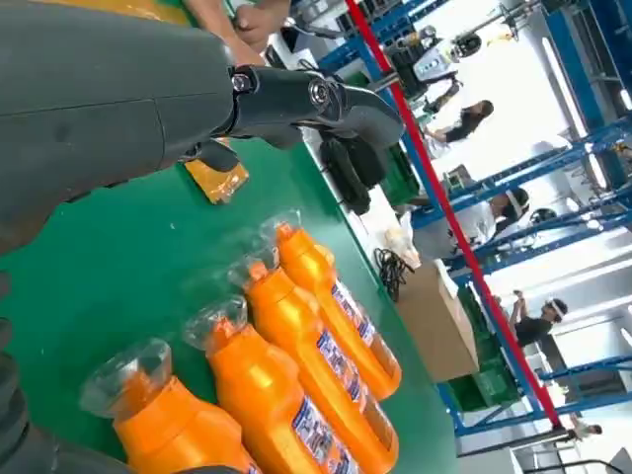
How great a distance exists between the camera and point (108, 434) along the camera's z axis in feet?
0.929

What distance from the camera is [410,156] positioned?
262.6 centimetres

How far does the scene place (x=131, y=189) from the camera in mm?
396

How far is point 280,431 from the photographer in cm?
35.3

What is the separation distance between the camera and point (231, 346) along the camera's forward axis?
0.363m

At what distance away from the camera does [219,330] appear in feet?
1.193

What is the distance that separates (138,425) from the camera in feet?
0.839

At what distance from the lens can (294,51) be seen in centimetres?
120.0

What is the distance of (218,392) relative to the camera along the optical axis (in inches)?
14.47
